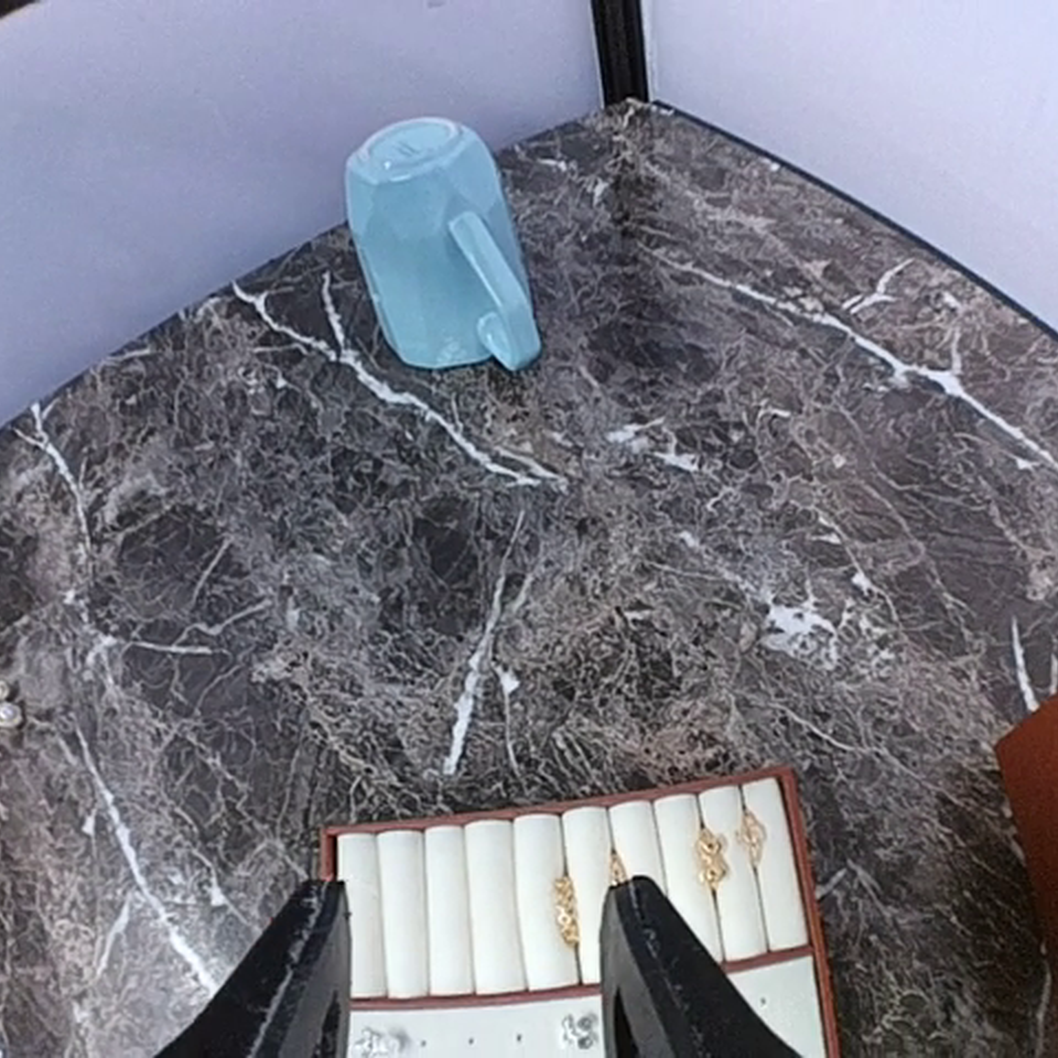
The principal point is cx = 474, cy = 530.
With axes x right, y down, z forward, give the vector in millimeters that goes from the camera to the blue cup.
(-19, -142, 311)

